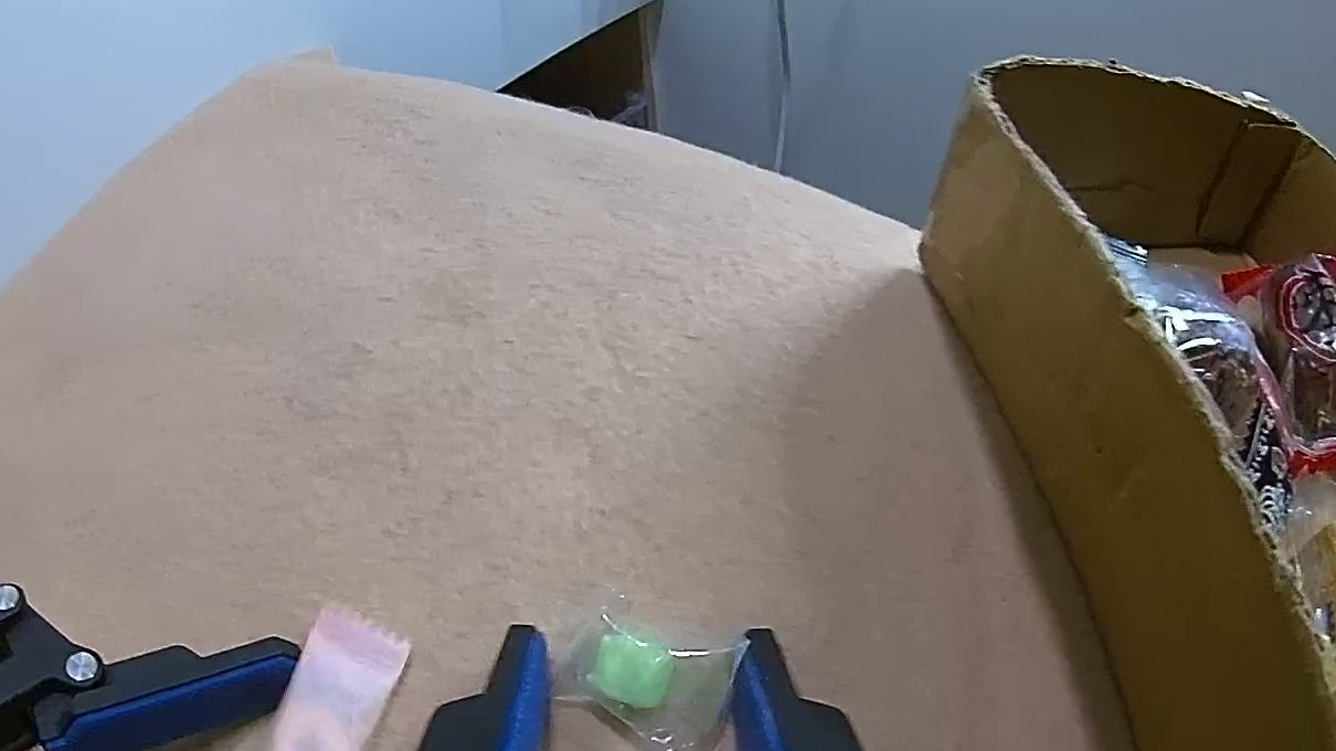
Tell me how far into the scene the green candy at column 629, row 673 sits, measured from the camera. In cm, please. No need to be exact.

approx. 12 cm

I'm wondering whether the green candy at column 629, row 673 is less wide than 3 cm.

yes

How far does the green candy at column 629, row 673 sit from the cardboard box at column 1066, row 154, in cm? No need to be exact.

approx. 17 cm

